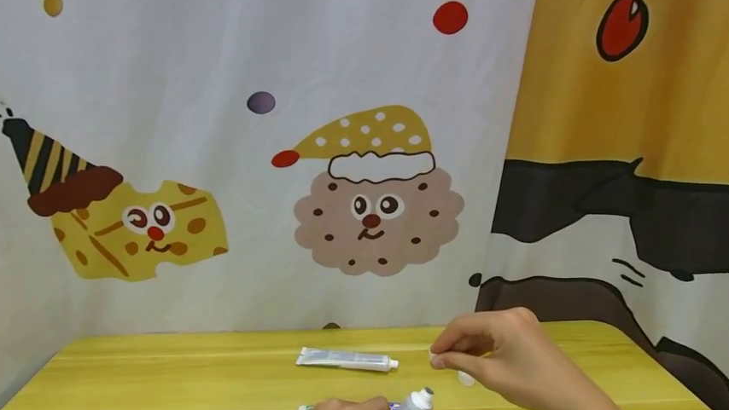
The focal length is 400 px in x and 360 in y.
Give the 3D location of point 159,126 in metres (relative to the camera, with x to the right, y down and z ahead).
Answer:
(-0.287, -0.121, 0.552)

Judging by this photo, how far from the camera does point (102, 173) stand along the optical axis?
0.560 metres

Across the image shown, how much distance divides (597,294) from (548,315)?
0.097m

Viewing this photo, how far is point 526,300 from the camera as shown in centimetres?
73.7

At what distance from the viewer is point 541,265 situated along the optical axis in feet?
2.402

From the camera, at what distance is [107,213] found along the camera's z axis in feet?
1.920

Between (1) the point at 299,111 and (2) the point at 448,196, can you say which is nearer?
(1) the point at 299,111

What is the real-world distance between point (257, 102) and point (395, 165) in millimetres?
217

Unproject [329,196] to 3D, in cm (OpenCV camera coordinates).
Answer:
(-5.4, -1.4, 60.5)

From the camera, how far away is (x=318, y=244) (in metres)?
0.640

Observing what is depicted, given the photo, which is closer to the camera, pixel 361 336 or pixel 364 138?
pixel 364 138

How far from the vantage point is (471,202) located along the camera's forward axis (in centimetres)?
64.6

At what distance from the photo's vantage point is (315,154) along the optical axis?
22.69 inches

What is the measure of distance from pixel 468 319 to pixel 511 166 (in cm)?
36.5

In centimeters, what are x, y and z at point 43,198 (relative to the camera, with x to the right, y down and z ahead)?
(-47.2, -1.1, 56.5)

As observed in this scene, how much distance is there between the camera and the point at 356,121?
1.853 ft

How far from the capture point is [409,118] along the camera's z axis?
22.43 inches

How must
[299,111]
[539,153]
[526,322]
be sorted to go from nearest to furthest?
[526,322] → [299,111] → [539,153]

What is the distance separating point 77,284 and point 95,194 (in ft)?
0.630

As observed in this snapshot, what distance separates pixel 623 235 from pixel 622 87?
28.0 cm

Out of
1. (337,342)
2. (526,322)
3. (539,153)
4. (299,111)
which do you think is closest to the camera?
(526,322)

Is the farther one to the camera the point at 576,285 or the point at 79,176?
the point at 576,285

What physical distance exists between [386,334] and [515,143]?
0.416m
